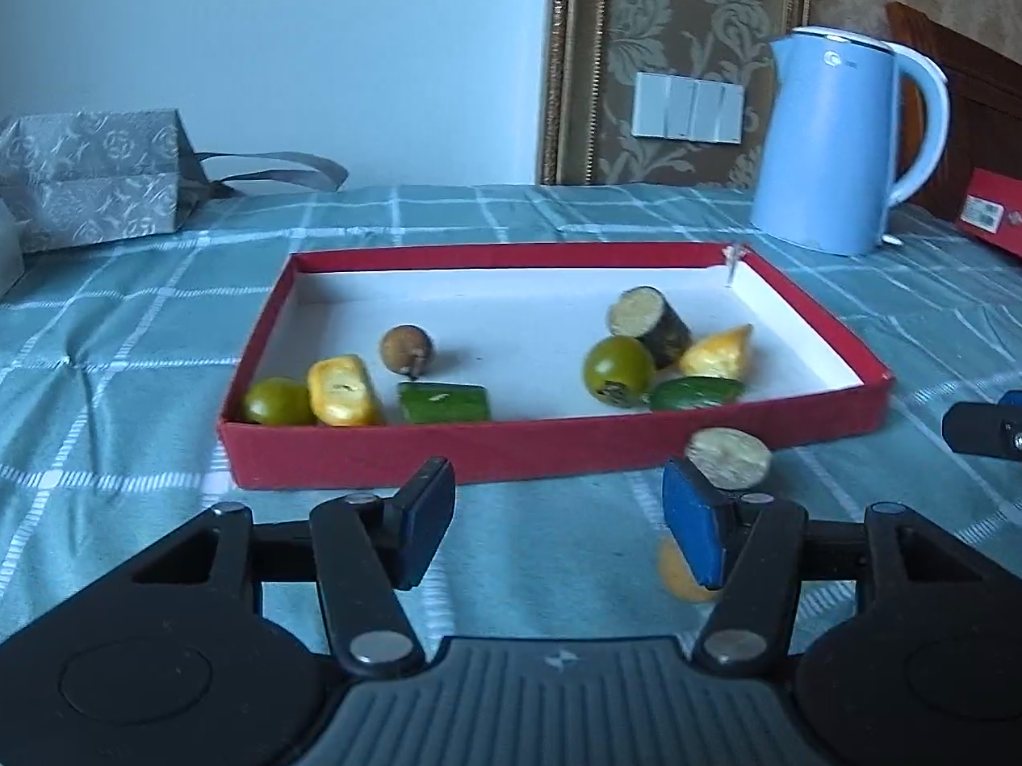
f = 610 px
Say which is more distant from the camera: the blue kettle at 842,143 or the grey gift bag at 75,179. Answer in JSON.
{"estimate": "blue kettle"}
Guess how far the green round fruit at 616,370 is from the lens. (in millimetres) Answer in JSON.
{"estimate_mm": 280}
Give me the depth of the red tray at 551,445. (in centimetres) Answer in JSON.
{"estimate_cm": 23.2}
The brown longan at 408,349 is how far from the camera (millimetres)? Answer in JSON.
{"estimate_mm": 287}
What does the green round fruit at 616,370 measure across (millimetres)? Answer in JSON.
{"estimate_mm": 34}
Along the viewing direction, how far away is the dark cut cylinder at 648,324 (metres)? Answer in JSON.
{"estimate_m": 0.302}
